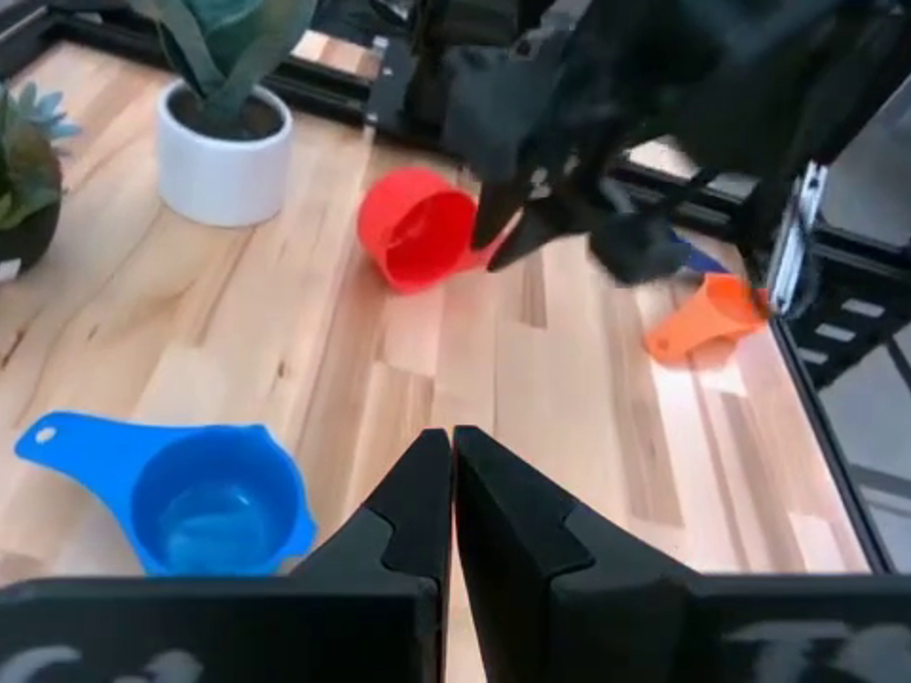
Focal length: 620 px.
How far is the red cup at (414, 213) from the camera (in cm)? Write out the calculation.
True span ≈ 8.8 cm
Edges: (398, 171), (440, 279)
Span in the image = √((440 - 398)² + (279 - 171)²) = 116 px
Depth = focal length × true span / span in the image = 620 × 8.8 / 116 = 47.0 cm
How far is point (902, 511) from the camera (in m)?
1.644
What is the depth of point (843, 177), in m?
2.707
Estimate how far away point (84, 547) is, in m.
0.297
